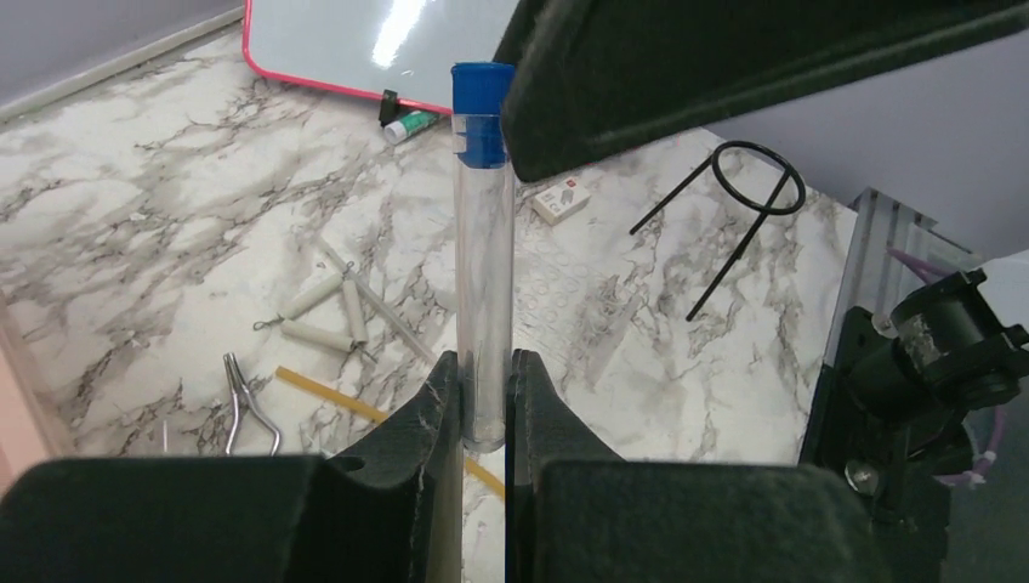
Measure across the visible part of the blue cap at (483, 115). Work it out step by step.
Real size ≈ 1.9 cm
Edges: (483, 62), (483, 168)
Apparent size = 168 - 62 = 106 px
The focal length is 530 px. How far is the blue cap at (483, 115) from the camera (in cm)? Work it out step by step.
Distance from the camera = focal length × real size / apparent size = 530 × 1.9 / 106 = 9.5 cm
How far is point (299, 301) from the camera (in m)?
0.402
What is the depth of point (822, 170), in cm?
67.1
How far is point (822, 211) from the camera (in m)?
0.625
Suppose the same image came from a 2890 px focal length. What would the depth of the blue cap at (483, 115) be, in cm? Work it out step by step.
Distance from the camera = focal length × real size / apparent size = 2890 × 1.9 / 106 = 51.8 cm
